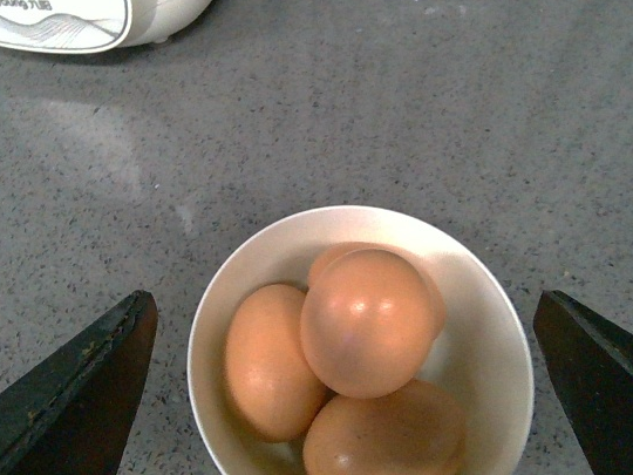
<question>In order to align with the top egg at <371, 323>, should the arm translate left or right?
1: left 2: right</question>
<answer>2</answer>
<question>What two moves in the plane perpendicular to the gripper's axis would put the TCP in line with the white bowl at <502, 351>?
1: left by 6.4 cm and down by 5.9 cm 2: right by 6.4 cm and down by 5.9 cm 3: right by 6.4 cm and up by 5.9 cm 4: left by 6.4 cm and up by 5.9 cm</question>
<answer>2</answer>
<question>How far forward is the white bowl at <502, 351>, measured from the fingertips along where the gripper points?
1: 1.3 cm 2: 2.3 cm 3: 6.9 cm 4: 4.0 cm</question>
<answer>4</answer>
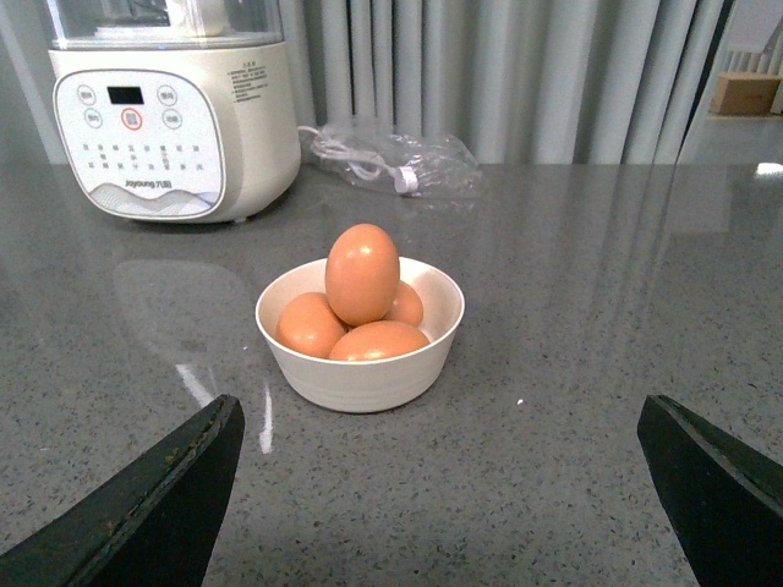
<question>In order to align with the round white bowl at <356, 380>, should the arm translate left or right?
1: left 2: right</question>
<answer>1</answer>
<question>How far forward is the round white bowl at <356, 380>, measured from the fingertips along where the gripper points?
1: 11.0 cm 2: 5.2 cm 3: 15.8 cm 4: 7.6 cm</question>
<answer>1</answer>
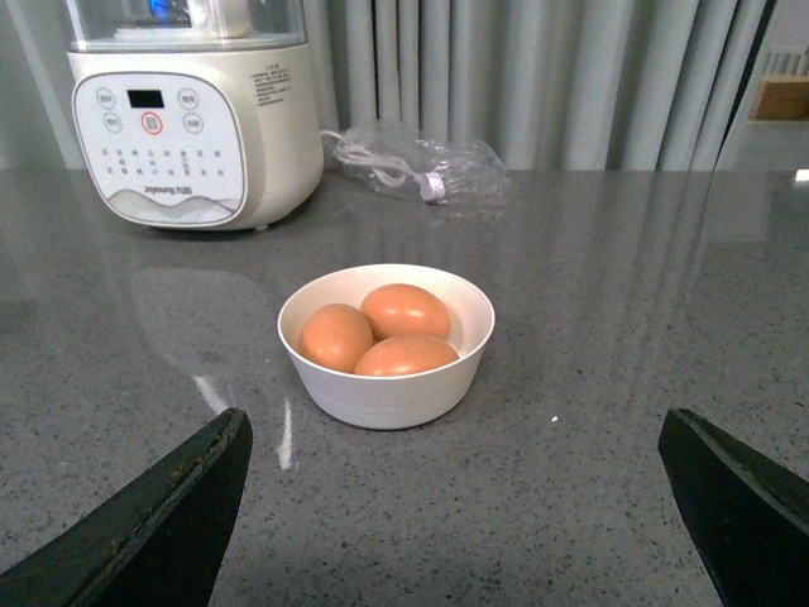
<question>In order to align with the bowl at <379, 400>, should the arm translate left or right?
1: left 2: right</question>
<answer>1</answer>
<question>How far forward is the bowl at <379, 400>, measured from the fingertips along where the gripper points?
1: 18.5 cm 2: 10.8 cm</question>
<answer>2</answer>
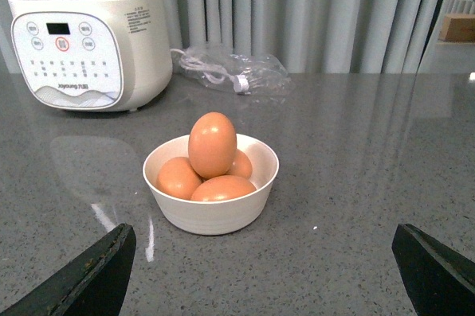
<question>In order to align with the white bowl at <212, 213>, should the arm translate left or right?
1: left 2: right</question>
<answer>1</answer>
<question>How far forward is the egg at <212, 143>, measured from the fingertips along where the gripper points?
1: 4.0 cm 2: 30.2 cm 3: 15.4 cm 4: 7.8 cm</question>
<answer>3</answer>
